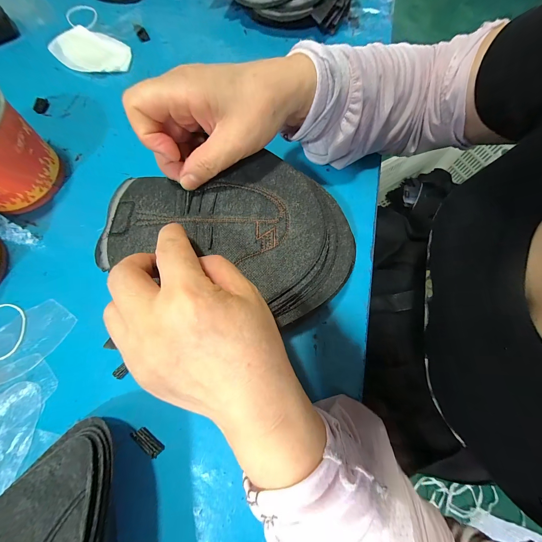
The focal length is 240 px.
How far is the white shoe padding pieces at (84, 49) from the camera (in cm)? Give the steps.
Opposite edges: (52, 40), (129, 68)
Real size ≈ 11.9 cm
Size in pixels = √((129 − 52)² + (68 − 40)²) = 82 px
Depth = focal length × real size ÷ size in pixels = 240 × 11.9 ÷ 82 = 34.8 cm
